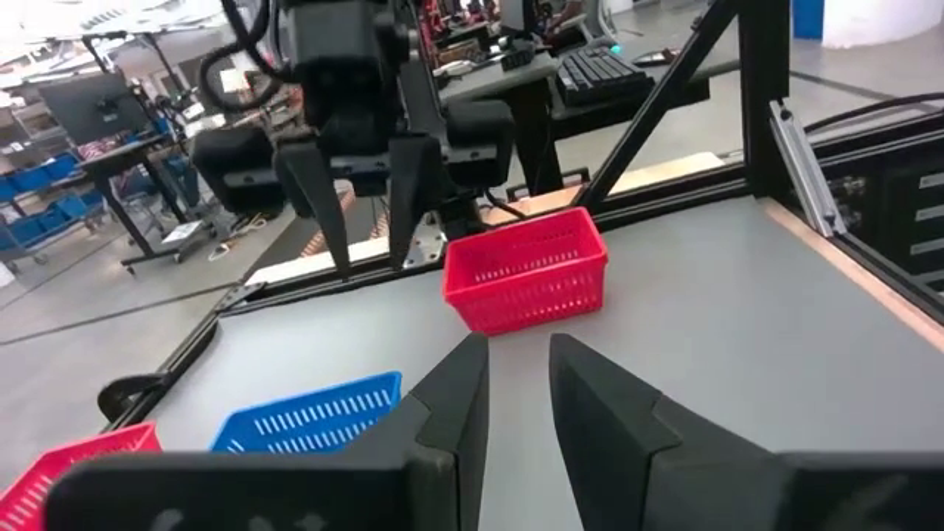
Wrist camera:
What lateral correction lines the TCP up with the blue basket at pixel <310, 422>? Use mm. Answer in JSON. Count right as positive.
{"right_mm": -145}
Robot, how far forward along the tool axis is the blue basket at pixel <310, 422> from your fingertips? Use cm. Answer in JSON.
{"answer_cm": 22}
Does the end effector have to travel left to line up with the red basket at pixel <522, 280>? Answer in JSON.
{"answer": false}
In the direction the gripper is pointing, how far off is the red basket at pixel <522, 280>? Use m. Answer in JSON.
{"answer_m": 0.30}
